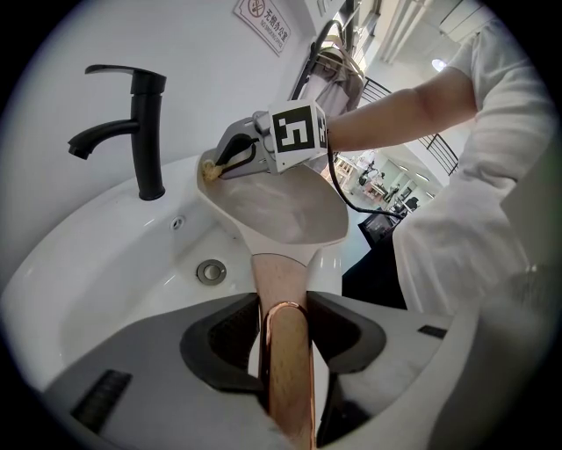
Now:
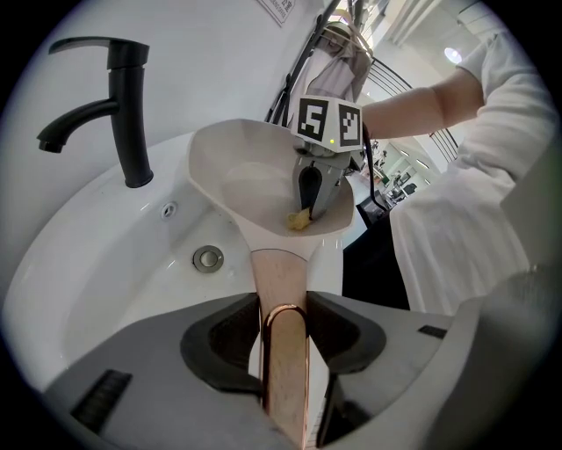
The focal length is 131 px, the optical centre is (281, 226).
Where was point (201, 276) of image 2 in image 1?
[204, 287]
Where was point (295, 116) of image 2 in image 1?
moved
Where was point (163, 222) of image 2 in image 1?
[171, 234]
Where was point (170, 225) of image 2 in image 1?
[176, 238]
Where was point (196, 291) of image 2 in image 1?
[198, 302]
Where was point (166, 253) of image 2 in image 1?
[171, 264]
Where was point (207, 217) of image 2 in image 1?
[212, 233]
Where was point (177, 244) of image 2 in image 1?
[182, 257]
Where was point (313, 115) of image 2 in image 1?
moved
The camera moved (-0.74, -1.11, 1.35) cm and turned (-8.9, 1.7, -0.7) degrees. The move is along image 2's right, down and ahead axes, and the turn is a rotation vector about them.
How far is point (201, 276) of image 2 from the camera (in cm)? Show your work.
In image 1: (204, 287)
Lens distortion: too large to triangulate
Estimated depth ≈ 22.0 cm
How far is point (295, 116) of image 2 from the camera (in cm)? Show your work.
In image 1: it moved, so can't triangulate
Estimated depth ≈ 15.9 cm
